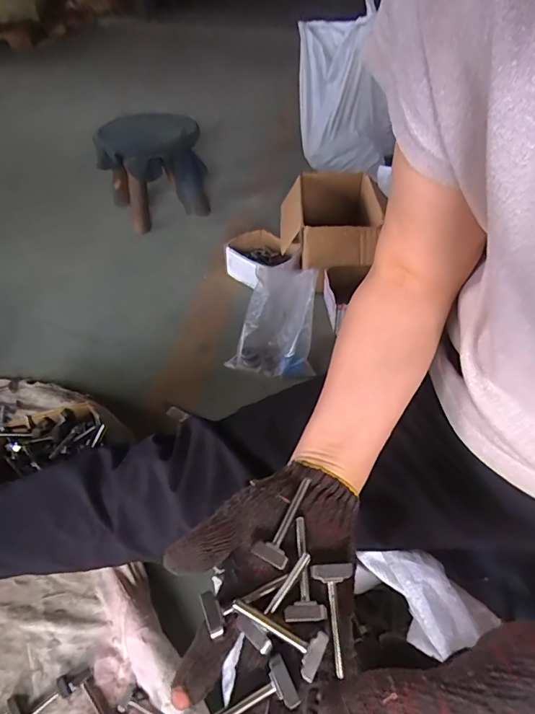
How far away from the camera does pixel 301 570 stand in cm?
27.5

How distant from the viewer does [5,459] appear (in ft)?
2.00

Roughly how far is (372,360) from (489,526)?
0.18m

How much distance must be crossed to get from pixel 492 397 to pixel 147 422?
568 millimetres

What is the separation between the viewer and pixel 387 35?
0.799ft

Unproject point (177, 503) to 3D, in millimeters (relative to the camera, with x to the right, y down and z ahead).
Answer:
(-90, 146, 429)

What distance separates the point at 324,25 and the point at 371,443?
1.50 m

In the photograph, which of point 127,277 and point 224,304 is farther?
point 127,277

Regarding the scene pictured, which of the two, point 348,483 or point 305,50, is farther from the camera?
point 305,50

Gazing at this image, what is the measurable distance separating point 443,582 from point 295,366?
0.49 meters

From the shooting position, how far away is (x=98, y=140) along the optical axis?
1.07 m

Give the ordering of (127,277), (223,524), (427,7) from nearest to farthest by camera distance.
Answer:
1. (427,7)
2. (223,524)
3. (127,277)

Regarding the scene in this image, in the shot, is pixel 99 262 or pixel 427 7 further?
pixel 99 262

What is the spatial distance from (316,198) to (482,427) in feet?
2.80

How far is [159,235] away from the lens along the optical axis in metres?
1.19

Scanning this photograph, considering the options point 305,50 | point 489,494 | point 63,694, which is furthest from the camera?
point 305,50

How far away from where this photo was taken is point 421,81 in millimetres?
221

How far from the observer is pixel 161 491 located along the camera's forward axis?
42.8cm

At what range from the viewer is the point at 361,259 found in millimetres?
869

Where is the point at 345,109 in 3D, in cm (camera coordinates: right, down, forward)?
(24.1, -76.0, 133.0)

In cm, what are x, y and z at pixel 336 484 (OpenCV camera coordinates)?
(5.0, 9.3, 31.5)

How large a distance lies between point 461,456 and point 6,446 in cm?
61.7

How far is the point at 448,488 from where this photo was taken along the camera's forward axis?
374mm
